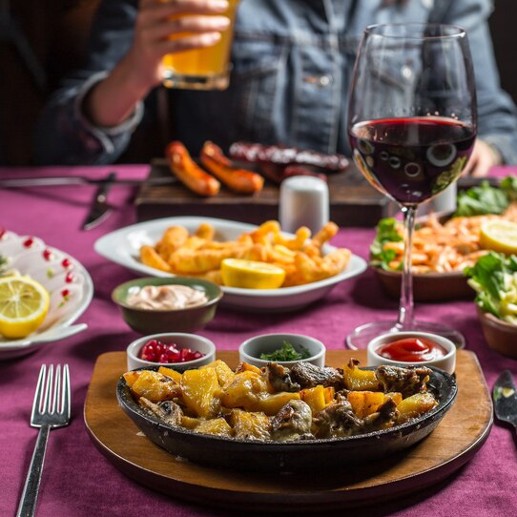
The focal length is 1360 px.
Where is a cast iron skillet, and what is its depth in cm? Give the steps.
Location: (292, 450)
Edge pixels: (155, 442), (432, 430)
Size in pixels = sqrt((432 - 155)^2 + (442 - 430)^2) = 277 px
Actual size ≈ 18.2 cm
Distance from the camera = focal length * actual size / size in pixels = 1360 * 18.2 / 277 = 89.4 cm
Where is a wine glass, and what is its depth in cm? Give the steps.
Location: (412, 132)
Edge pixels: (401, 329), (418, 23)
Size in pixels = sqrt((418 - 401)^2 + (329 - 23)^2) = 306 px
Actual size ≈ 24.5 cm
Distance from the camera = focal length * actual size / size in pixels = 1360 * 24.5 / 306 = 108.9 cm
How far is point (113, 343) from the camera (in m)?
1.128
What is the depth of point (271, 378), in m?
0.929
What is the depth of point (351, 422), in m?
0.896
